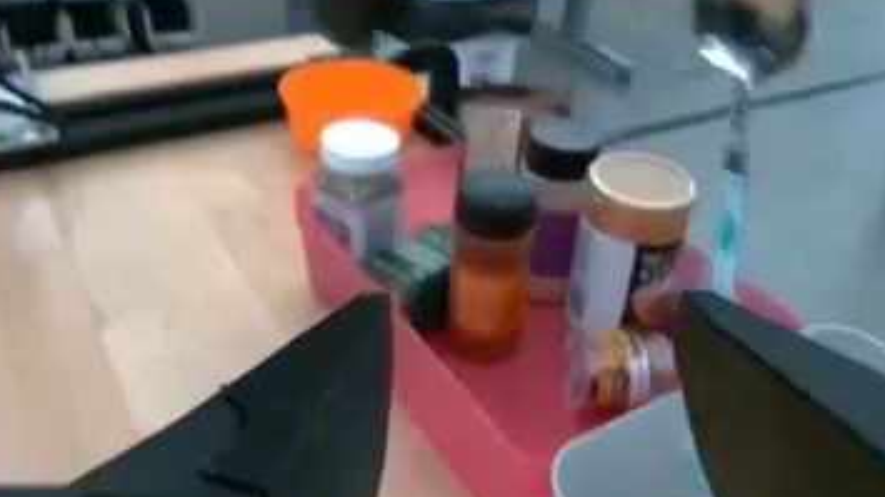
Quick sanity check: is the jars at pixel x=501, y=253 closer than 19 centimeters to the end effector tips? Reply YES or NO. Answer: NO
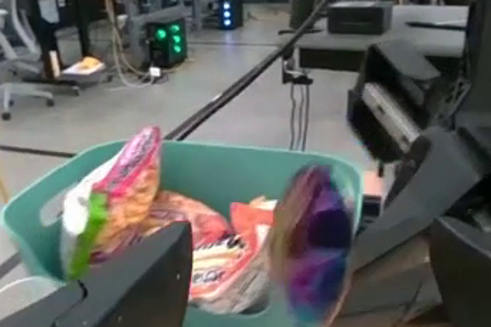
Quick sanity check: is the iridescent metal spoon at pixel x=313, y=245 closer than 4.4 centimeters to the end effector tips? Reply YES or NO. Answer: YES
